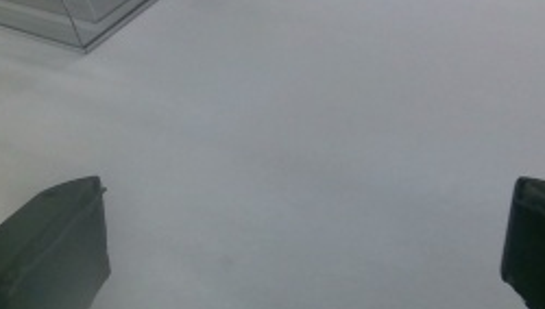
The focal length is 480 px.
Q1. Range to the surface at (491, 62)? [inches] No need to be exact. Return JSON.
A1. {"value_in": 10}

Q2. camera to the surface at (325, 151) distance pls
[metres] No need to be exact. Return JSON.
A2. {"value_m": 0.22}

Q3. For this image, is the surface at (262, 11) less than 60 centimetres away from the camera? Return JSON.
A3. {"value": true}

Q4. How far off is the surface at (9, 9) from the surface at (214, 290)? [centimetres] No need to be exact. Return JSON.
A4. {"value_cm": 29}

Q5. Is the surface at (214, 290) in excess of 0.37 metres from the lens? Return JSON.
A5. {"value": false}

